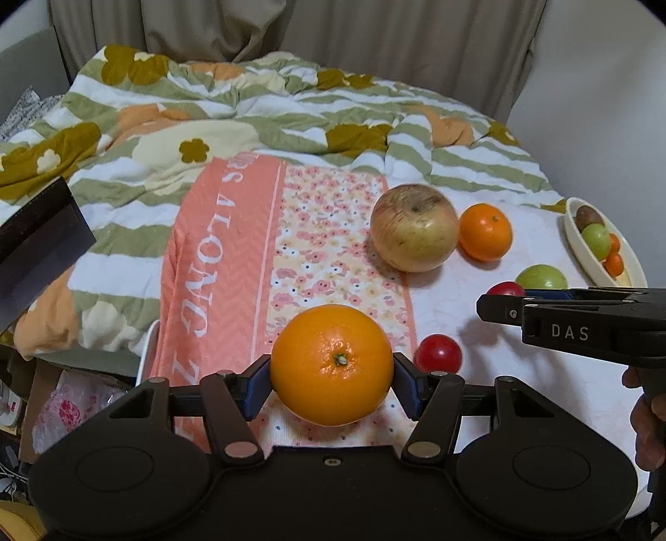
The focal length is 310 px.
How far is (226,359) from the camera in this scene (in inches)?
7.44

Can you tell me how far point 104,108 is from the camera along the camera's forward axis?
586 mm

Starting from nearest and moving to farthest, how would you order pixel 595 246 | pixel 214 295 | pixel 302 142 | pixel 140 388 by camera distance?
pixel 140 388
pixel 214 295
pixel 595 246
pixel 302 142

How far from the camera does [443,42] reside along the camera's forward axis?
0.98 metres

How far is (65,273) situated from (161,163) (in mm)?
291

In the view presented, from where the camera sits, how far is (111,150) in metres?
0.53

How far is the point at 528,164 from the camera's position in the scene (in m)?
0.83

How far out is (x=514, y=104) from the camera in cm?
108.1

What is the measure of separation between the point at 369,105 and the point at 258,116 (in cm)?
35.5

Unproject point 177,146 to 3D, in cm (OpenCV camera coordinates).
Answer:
(-32.5, -30.0, 54.1)

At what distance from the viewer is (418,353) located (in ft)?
0.66

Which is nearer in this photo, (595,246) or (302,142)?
(595,246)

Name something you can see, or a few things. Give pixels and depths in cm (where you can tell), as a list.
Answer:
- plastic bag (71, 412)
- striped floral quilt (250, 108): 71.5 cm

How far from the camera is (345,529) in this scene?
0.04m

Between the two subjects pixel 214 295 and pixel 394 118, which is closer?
pixel 214 295

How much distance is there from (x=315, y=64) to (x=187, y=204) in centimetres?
110.7

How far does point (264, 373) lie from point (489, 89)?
1.66 m

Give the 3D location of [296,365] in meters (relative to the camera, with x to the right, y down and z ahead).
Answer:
(-0.015, 0.030, 0.122)
